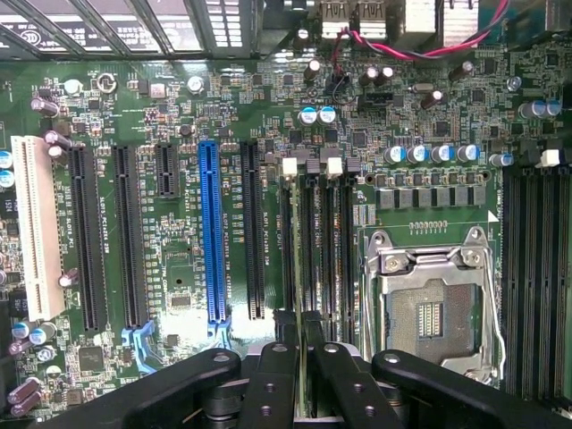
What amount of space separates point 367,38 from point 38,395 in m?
0.245

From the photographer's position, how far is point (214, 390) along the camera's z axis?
9.2 cm

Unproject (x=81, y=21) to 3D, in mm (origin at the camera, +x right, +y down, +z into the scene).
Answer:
(-85, -82, 145)

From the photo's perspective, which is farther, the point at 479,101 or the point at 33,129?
the point at 479,101

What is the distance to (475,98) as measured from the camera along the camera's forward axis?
0.626ft

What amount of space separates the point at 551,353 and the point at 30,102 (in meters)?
0.312

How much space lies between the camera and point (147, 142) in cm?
17.6

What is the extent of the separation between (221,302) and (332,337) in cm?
6.4

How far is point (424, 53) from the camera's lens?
17.4 centimetres

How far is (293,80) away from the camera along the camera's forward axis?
0.181m

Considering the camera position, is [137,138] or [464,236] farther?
[464,236]

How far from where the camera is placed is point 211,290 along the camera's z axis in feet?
0.581

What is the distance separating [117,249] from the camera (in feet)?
0.586

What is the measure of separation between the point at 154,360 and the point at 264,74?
16.0 centimetres

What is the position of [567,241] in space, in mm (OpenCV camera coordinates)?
(162, 13, 199)

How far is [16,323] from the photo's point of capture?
171 mm

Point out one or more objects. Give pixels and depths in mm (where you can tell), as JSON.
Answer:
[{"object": "ram", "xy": [301, 384]}, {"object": "processor socket", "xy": [430, 303], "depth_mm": 194}]
